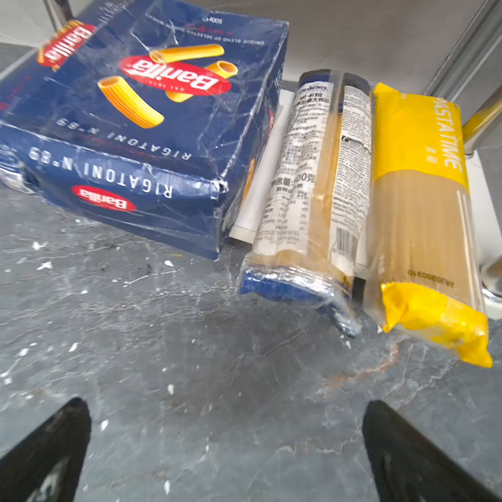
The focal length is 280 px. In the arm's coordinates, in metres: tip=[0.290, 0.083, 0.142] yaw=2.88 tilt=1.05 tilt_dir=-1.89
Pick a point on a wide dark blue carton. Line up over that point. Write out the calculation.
Wide dark blue carton: pixel (130, 129)
Going straight down, the gripper lands at: (207, 430)
Offset right in the image: about -0.058 m
Offset up in the image: about 0.147 m
Image right, in the arm's axes = (cos(yaw), sin(yaw)) = (cos(2.88), sin(2.88)) = (-0.966, 0.259)
Image up, in the arm's axes = (-sin(yaw), cos(yaw)) = (-0.259, -0.966)
Move = offset right * image right + offset up * image up = -0.058 * (-0.966, 0.259) + 0.147 * (-0.259, -0.966) = (0.018, -0.157) m
Target = tip + move = (0.290, 0.083) + (0.018, -0.157) = (0.308, -0.074) m
Length of the move = sqrt(0.018^2 + (-0.157)^2) = 0.158 m
Lined up before moving (within 0.02 m)? 0.158 >= 0.02, so no
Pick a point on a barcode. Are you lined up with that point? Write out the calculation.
Barcode: pixel (344, 237)
Going straight down, the gripper lands at: (207, 430)
Offset right in the image: about 0.085 m
Offset up in the image: about 0.100 m
Image right, in the arm's axes = (cos(yaw), sin(yaw)) = (cos(2.88), sin(2.88)) = (-0.966, 0.259)
Image up, in the arm's axes = (-sin(yaw), cos(yaw)) = (-0.259, -0.966)
Move = offset right * image right + offset up * image up = 0.085 * (-0.966, 0.259) + 0.100 * (-0.259, -0.966) = (-0.108, -0.075) m
Target = tip + move = (0.290, 0.083) + (-0.108, -0.075) = (0.182, 0.008) m
Length of the move = sqrt((-0.108)^2 + (-0.075)^2) = 0.131 m
Lined up (within 0.02 m)? 0.131 >= 0.02, so no
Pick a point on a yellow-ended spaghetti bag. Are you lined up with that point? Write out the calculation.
Yellow-ended spaghetti bag: pixel (423, 285)
Going straight down, the gripper lands at: (207, 430)
Offset right in the image: about 0.124 m
Offset up in the image: about 0.065 m
Image right, in the arm's axes = (cos(yaw), sin(yaw)) = (cos(2.88), sin(2.88)) = (-0.966, 0.259)
Image up, in the arm's axes = (-sin(yaw), cos(yaw)) = (-0.259, -0.966)
Move = offset right * image right + offset up * image up = 0.124 * (-0.966, 0.259) + 0.065 * (-0.259, -0.966) = (-0.137, -0.031) m
Target = tip + move = (0.290, 0.083) + (-0.137, -0.031) = (0.153, 0.052) m
Length of the move = sqrt((-0.137)^2 + (-0.031)^2) = 0.140 m
Lined up (within 0.02 m)? 0.140 >= 0.02, so no
